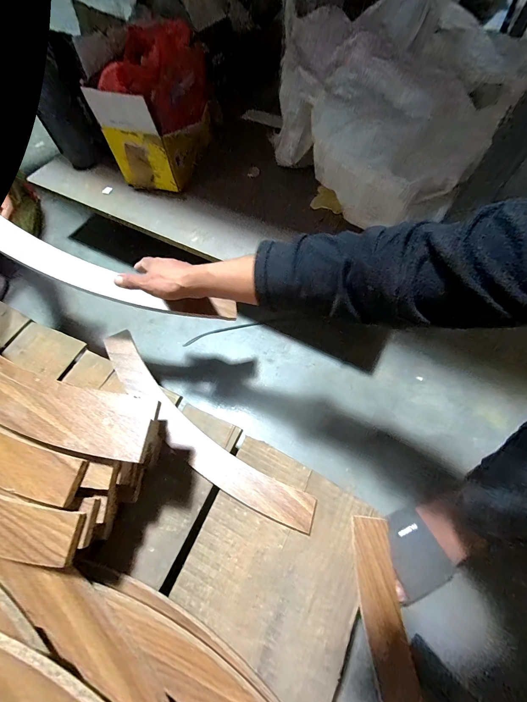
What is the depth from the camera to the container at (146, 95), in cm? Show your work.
Opposite edges: (146, 21), (146, 189)
True size parallel to the image plane ≈ 34.7 cm
Size in pixels = 189 - 21 = 168 px
Focal length ≈ 270 px
Depth = focal length * true size / size in pixels = 270 * 34.7 / 168 = 55.8 cm
